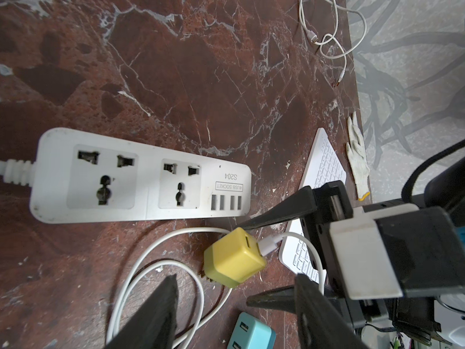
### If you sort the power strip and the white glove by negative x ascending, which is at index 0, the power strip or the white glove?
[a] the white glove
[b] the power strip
[a] the white glove

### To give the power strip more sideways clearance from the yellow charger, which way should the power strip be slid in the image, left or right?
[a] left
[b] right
[a] left

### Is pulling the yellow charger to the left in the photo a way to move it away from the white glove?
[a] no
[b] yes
[b] yes

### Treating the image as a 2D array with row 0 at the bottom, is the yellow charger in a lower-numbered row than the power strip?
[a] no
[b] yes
[b] yes

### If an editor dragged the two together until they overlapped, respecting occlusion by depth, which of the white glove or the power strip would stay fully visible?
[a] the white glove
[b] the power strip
[b] the power strip

